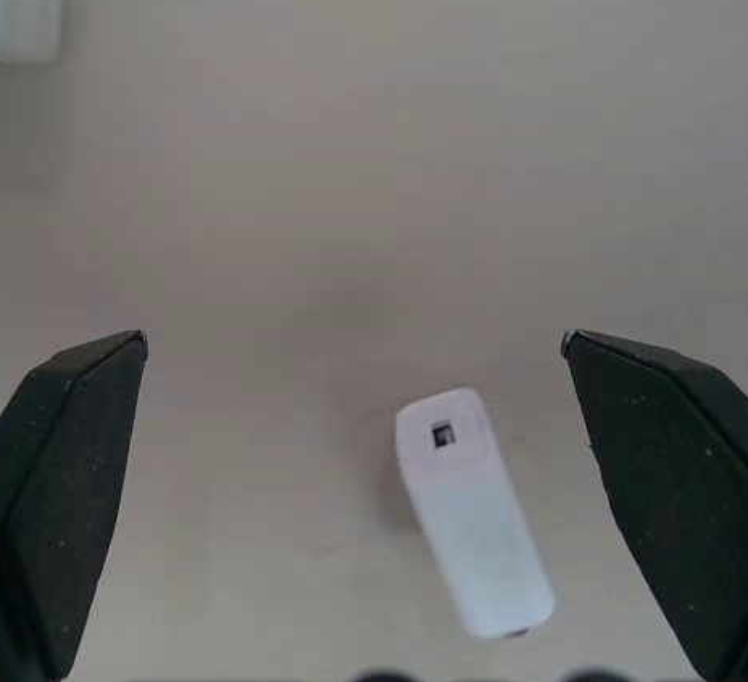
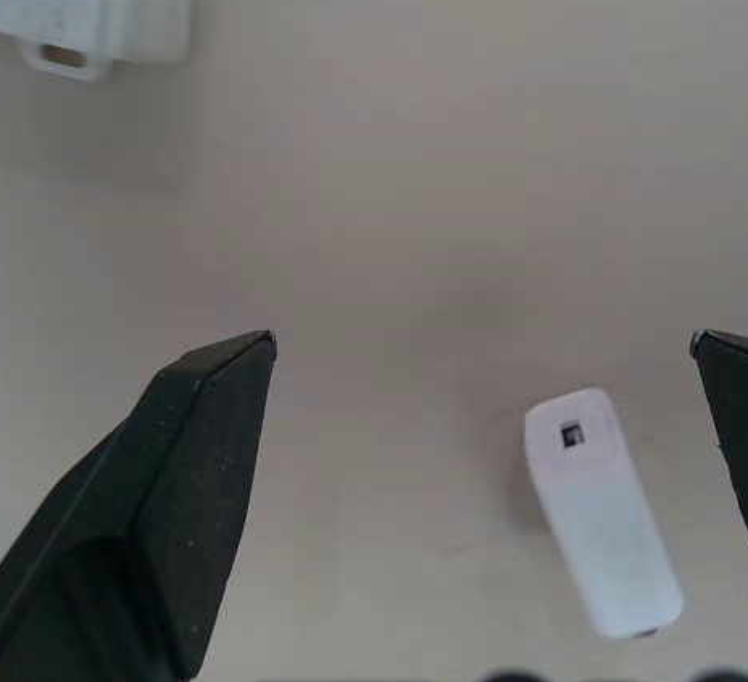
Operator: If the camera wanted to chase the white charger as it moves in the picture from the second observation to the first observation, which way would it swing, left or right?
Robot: left
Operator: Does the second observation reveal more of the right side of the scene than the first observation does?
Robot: no
